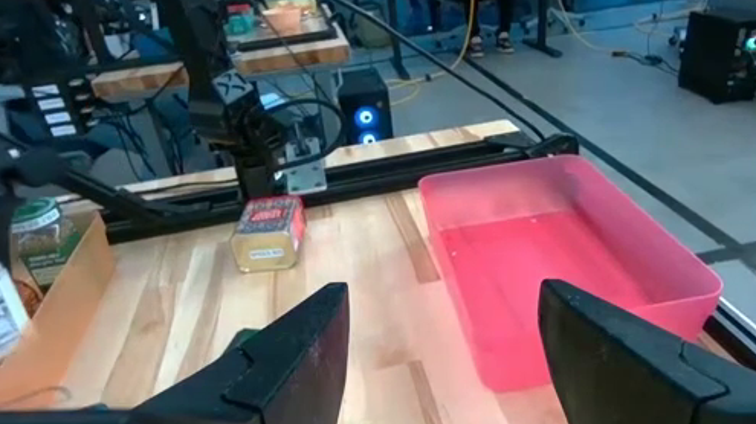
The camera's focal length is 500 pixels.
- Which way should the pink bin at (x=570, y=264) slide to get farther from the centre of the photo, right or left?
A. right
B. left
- A
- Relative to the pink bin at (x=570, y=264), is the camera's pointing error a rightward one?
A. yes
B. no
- B
